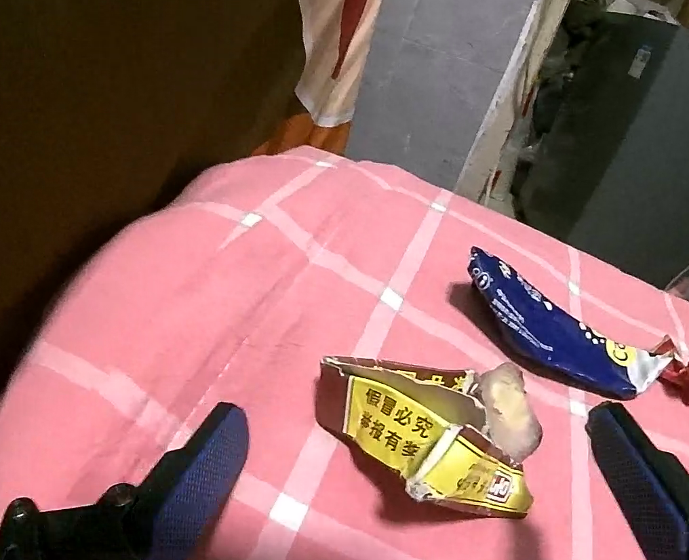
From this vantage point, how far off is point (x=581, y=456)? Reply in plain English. From the viewpoint of this photo, point (x=581, y=456) is 15.0 centimetres away.
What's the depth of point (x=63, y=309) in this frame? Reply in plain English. The distance from the camera to point (x=63, y=309) is 13.6 centimetres.
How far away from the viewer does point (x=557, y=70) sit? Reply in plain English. The depth at point (x=557, y=70) is 123.9 centimetres.
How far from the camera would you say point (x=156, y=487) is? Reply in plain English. Point (x=156, y=487) appears at a camera distance of 7.4 centimetres.
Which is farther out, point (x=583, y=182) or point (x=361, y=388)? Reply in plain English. Looking at point (x=583, y=182) and point (x=361, y=388), the one further back is point (x=583, y=182).
